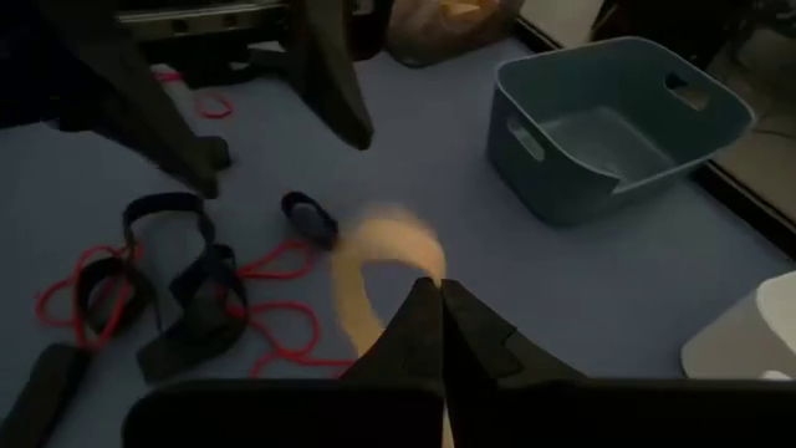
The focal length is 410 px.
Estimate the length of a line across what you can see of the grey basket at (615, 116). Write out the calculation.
True span: about 21.5 cm
Edge pixels: (492, 161), (711, 77)
Span in the image = sqrt((711 - 492)^2 + (161 - 77)^2) = 235 px
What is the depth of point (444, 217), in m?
0.34
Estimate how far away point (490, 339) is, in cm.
7.0
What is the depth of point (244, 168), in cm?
35.0
